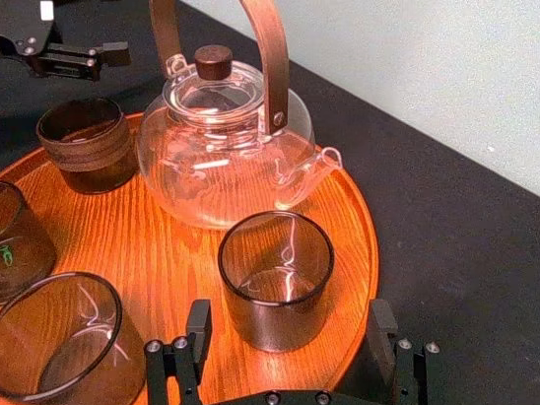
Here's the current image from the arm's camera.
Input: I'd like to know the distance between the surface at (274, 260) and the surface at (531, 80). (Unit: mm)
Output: 243 mm
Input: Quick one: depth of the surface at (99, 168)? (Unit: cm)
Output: 33 cm
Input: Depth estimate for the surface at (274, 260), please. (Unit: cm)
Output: 27 cm
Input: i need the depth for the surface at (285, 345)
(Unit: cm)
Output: 23 cm
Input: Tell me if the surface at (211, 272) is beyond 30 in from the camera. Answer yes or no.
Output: No
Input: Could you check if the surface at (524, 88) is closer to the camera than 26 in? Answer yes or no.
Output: Yes
